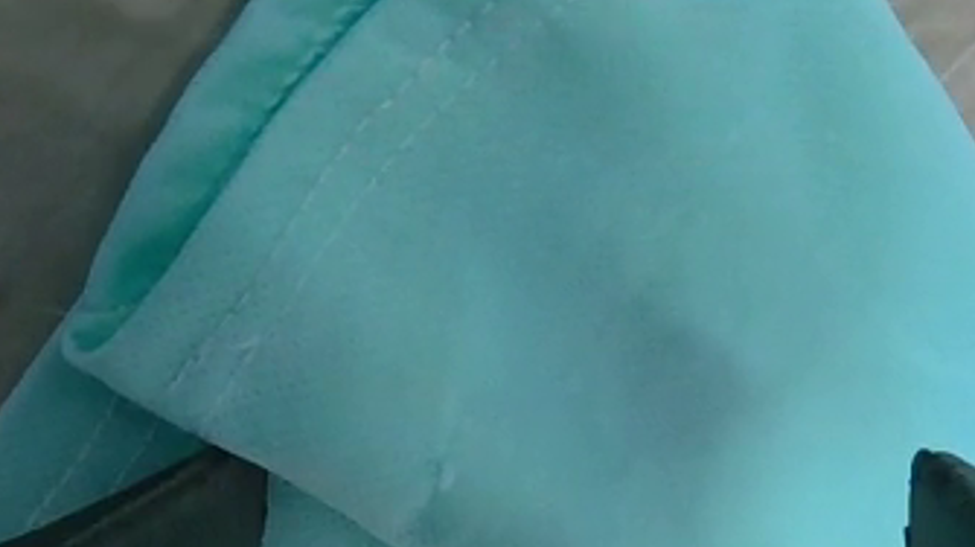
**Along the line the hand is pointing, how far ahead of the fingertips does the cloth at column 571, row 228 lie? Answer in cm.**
Roughly 3.3 centimetres.

